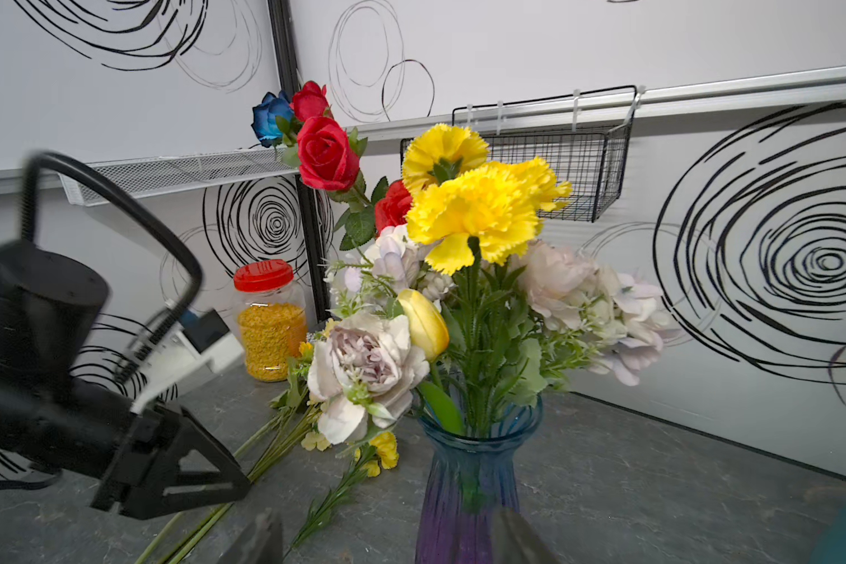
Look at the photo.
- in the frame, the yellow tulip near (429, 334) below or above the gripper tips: above
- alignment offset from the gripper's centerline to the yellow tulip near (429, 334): 1.0 inches to the right / 1.1 inches down
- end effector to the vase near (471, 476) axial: 5.4 inches
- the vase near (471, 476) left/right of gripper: right
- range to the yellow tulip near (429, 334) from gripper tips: 5.8 inches
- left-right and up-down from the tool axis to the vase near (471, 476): 2.4 inches to the right / 5.5 inches down
